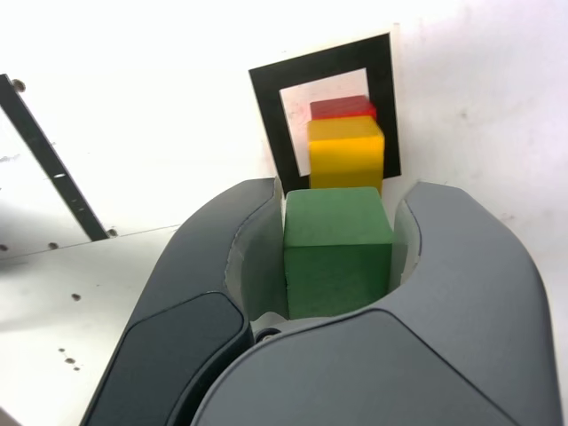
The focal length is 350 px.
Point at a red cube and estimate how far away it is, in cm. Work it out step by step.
Pixel: (353, 106)
Edge pixels: (311, 107), (374, 107)
Size in pixels = 374 - 311 = 63 px
Physical size ≈ 4.3 cm
Distance from the camera = focal length · physical size / size in pixels = 350 · 4.3 / 63 = 23.9 cm
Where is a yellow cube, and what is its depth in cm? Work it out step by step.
Pixel: (346, 145)
Edge pixels: (310, 154), (382, 154)
Size in pixels = 382 - 310 = 72 px
Physical size ≈ 3.8 cm
Distance from the camera = focal length · physical size / size in pixels = 350 · 3.8 / 72 = 18.5 cm
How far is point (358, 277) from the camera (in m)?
0.119
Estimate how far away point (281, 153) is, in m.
0.273
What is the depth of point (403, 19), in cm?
22.3
